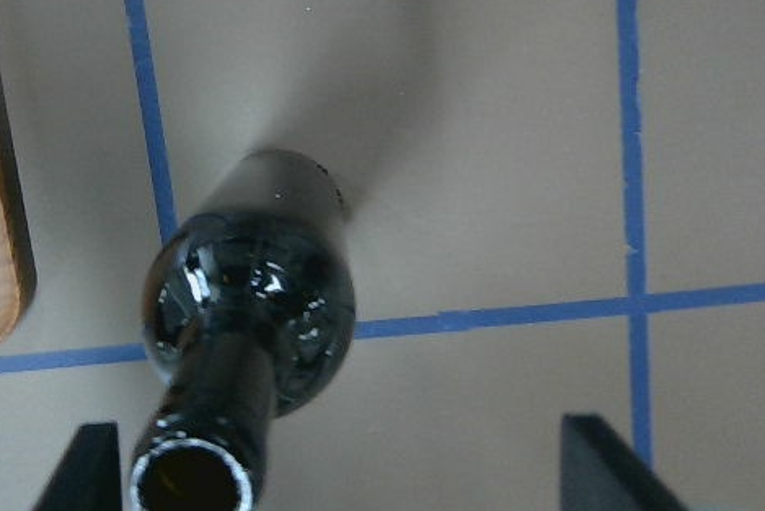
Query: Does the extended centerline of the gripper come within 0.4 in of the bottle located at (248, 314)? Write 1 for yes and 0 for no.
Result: 0
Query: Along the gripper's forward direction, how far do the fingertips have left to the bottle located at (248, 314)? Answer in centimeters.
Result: 6.7 cm.
